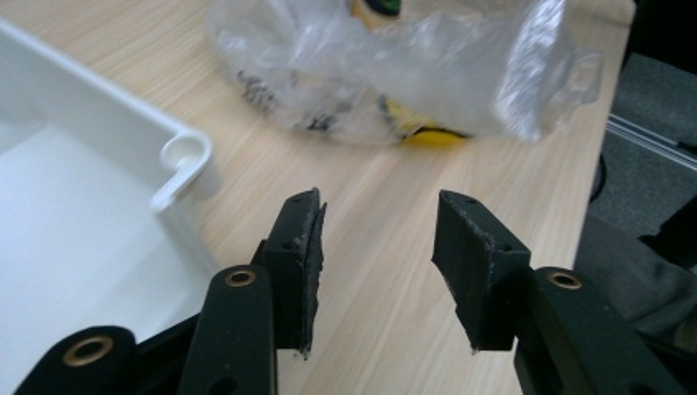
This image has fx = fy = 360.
Give the depth of the bag at pixel (395, 74) relative to the camera. 22.8cm
How do point (13, 219) and point (653, 290) compare, which is closer to the camera? Point (13, 219)
Figure out whether point (428, 170) or point (362, 280) is nearer the camera. Point (362, 280)
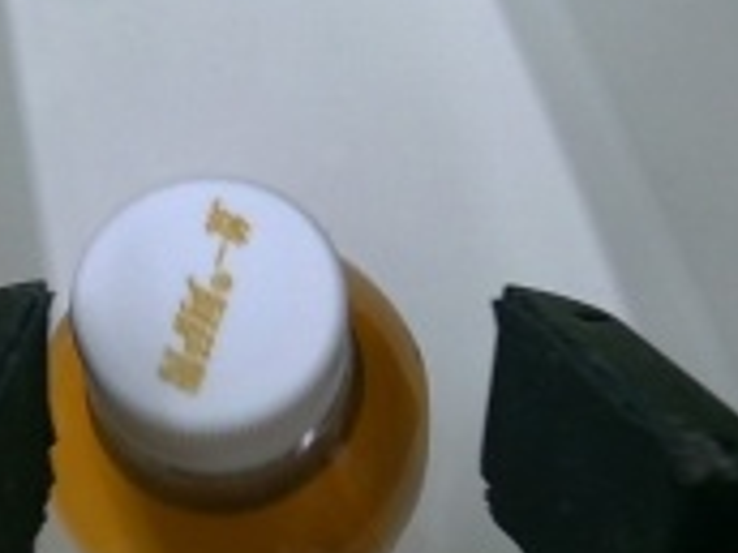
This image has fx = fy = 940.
Give the depth of the white cap at pixel (220, 323) relative to the camera. 7.8cm
How do point (212, 533) and point (474, 336) compare, which is closer to the camera? Point (212, 533)
Figure out whether point (486, 100) or point (130, 490) is nearer the camera. Point (130, 490)
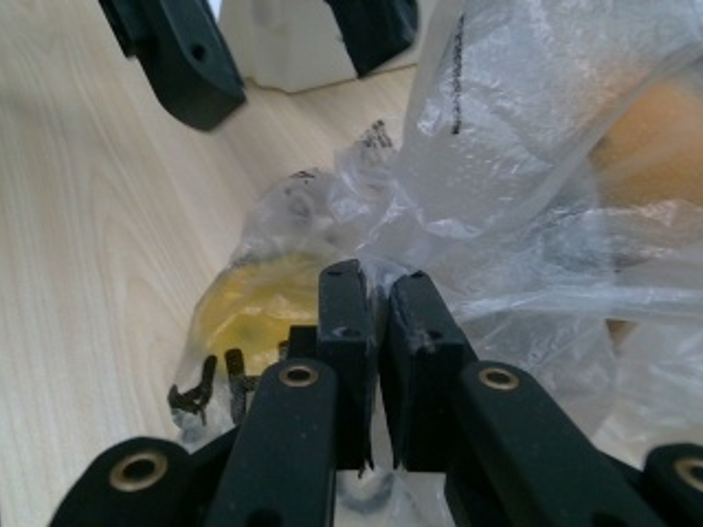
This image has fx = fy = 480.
Give the depth of point (154, 192) relative to the camera. 26.2cm
How do point (139, 82) and point (64, 279) compare, which is closer to the camera? Point (64, 279)
Figure out whether the plastic bag at pixel (473, 220) or point (47, 372) is nearer the camera. The plastic bag at pixel (473, 220)
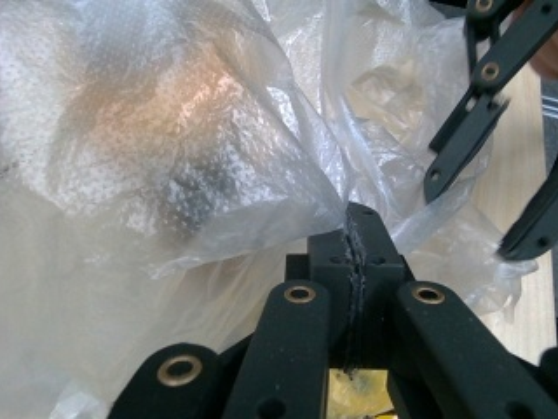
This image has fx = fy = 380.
Give the depth of point (271, 198) relative to the camera. 13.0cm
How do point (110, 329) and point (539, 175) compare, which is closer to the camera? Point (110, 329)
Figure out whether point (548, 236) or point (337, 320) is nearer the camera. Point (337, 320)
